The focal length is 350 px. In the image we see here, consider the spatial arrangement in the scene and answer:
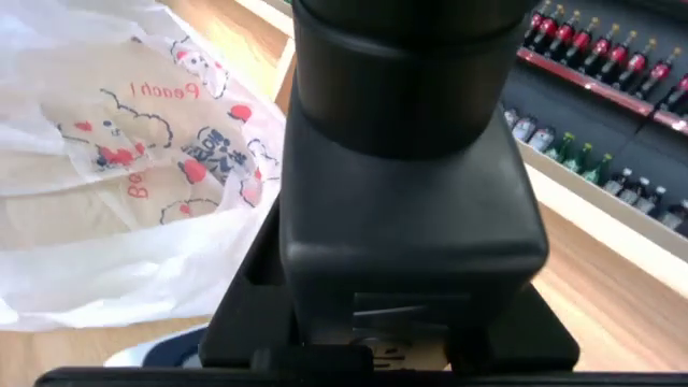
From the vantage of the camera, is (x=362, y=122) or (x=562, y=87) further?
(x=562, y=87)

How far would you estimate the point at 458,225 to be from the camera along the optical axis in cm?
5.8

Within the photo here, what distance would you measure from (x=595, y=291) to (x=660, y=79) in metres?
1.64

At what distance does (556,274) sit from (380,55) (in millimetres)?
363

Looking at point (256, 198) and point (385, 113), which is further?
point (256, 198)

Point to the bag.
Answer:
(108, 194)

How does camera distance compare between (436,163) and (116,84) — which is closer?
(436,163)

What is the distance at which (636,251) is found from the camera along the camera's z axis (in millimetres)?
218

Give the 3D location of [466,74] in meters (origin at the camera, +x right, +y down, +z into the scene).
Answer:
(0.019, -0.018, 0.053)

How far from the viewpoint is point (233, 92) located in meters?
0.36

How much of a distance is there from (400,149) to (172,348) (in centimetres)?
14.5

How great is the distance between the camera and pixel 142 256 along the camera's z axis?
0.706 ft

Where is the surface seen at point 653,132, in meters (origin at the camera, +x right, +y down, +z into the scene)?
(1.297, -0.254, 1.459)

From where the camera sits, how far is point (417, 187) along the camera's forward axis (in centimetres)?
6.2

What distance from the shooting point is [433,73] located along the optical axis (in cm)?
5.2

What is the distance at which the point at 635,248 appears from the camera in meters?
0.22

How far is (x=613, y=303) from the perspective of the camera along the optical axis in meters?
0.31

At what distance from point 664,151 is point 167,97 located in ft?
6.07
